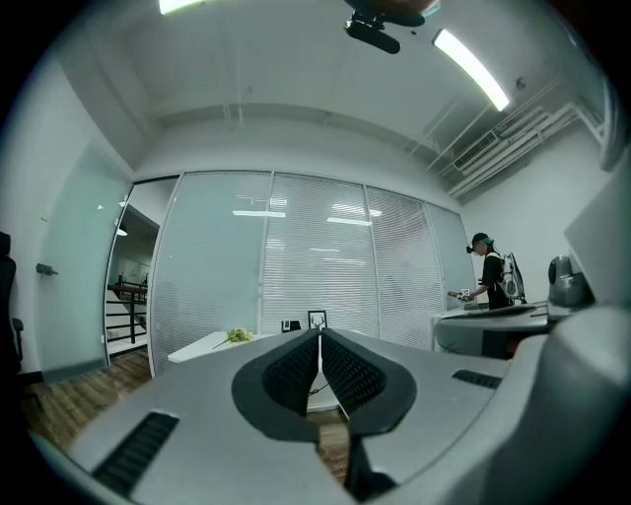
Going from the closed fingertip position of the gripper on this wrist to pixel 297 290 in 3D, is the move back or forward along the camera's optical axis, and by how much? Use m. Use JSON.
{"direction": "forward", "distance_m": 1.173}

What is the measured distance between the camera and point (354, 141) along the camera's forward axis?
202.6cm

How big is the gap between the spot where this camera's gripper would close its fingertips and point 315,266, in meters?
1.270

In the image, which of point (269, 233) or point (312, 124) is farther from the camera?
point (312, 124)

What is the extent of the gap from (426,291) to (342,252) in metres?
1.195

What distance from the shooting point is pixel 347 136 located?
2031mm

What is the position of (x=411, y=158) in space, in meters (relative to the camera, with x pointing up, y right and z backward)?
(1.826, 1.802, -2.293)

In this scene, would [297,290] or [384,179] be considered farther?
[384,179]

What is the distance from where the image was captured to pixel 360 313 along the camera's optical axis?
1343mm

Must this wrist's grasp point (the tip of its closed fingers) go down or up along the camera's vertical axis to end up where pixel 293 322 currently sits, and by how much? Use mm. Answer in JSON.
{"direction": "down", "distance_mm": 468}

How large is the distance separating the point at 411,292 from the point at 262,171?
2207mm

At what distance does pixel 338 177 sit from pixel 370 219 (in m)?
0.653

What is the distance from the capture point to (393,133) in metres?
2.017

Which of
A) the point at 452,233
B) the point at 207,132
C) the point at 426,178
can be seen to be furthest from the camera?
the point at 426,178

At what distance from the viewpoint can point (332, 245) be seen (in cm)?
147.0

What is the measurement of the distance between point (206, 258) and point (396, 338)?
6.683 feet

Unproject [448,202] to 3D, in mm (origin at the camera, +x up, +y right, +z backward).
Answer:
(956, 2461, -2199)

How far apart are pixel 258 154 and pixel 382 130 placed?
2072mm

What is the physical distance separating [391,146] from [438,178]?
46.54 inches

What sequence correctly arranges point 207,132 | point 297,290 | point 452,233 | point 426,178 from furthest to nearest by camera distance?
1. point 426,178
2. point 452,233
3. point 207,132
4. point 297,290

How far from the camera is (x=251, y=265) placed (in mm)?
1241

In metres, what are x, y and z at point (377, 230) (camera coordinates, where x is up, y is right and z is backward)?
(0.263, 0.683, -1.632)

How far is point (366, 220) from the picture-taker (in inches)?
64.61

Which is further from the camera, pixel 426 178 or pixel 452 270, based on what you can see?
pixel 426 178

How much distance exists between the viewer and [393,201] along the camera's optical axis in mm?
1836

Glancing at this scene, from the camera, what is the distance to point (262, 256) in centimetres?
127.8

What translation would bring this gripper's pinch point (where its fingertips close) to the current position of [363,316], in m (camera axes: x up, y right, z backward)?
(-0.555, 0.432, -1.231)
